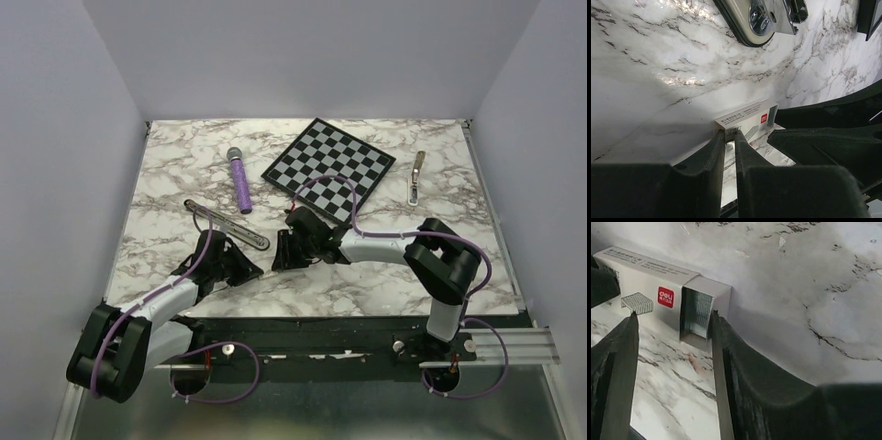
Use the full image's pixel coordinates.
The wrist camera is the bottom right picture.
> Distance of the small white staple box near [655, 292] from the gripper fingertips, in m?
approx. 0.018 m
